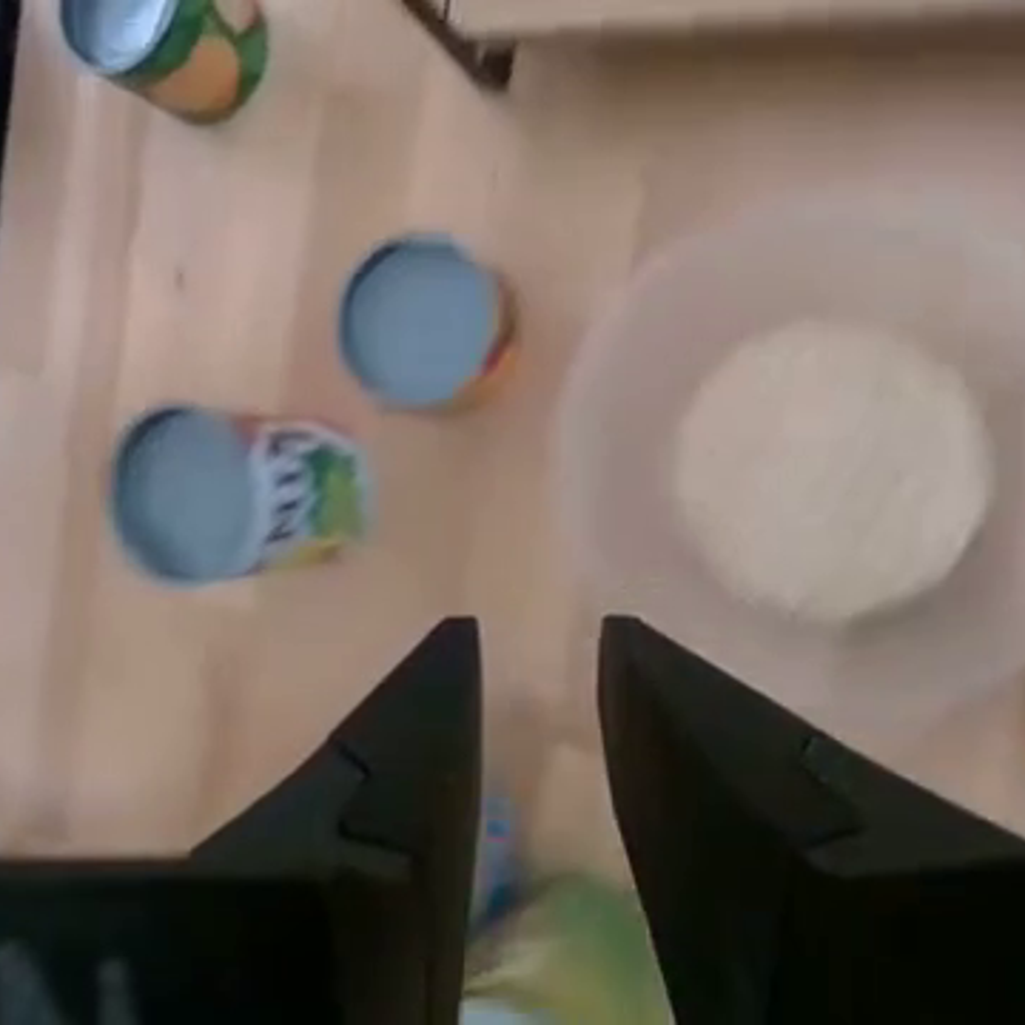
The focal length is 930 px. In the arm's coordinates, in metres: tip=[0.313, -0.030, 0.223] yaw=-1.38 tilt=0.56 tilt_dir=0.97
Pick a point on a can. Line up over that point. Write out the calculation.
Can: at (175, 46)
Where the gripper would land: (761, 582)
Gap right in the image ≈ -0.210 m
Gap up in the image ≈ 0.204 m
Image right, in the arm's axes = (cos(yaw), sin(yaw)) = (cos(-1.38), sin(-1.38)) = (0.190, -0.982)
Image up, in the arm's axes = (-sin(yaw), cos(yaw)) = (0.982, 0.190)
Move = gap right × image right + gap up × image up = -0.210 × (0.190, -0.982) + 0.204 × (0.982, 0.190) = (0.160, 0.245) m
New position = tip + move = (0.313, -0.030) + (0.160, 0.245) = (0.473, 0.215) m
Distance to move = √(0.160² + 0.245²) = 0.293 m
Already lined up (within 0.02 m)? 0.293 ≥ 0.02, so no
